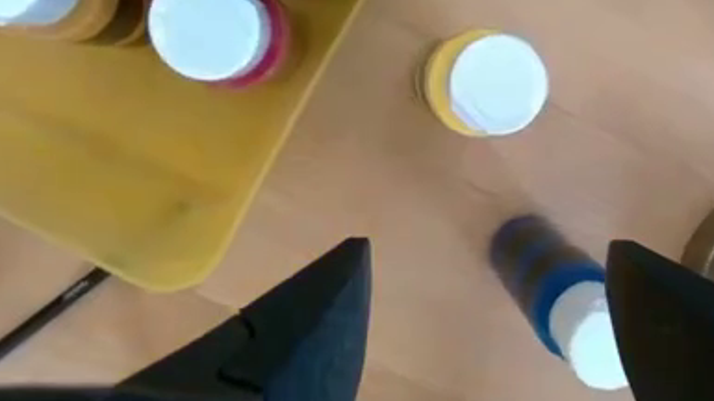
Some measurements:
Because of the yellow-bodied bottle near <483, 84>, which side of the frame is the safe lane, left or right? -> Left.
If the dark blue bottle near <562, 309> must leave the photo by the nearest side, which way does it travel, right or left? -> Right.
